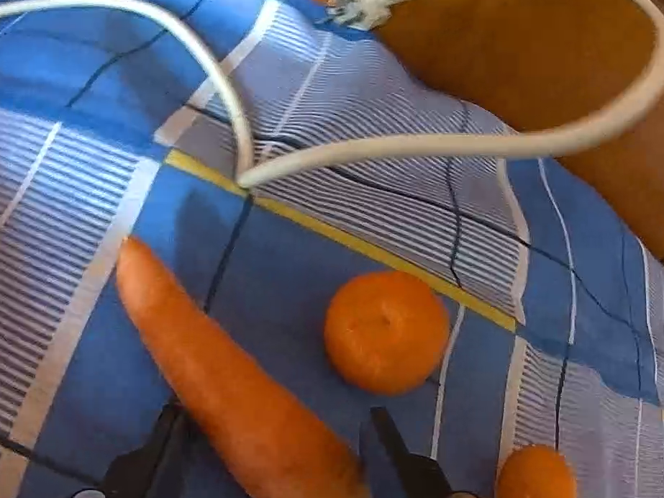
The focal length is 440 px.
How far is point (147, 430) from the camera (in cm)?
11.8
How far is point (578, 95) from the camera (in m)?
0.224
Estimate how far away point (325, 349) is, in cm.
14.7
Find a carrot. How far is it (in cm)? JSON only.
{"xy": [291, 463], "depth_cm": 10.4}
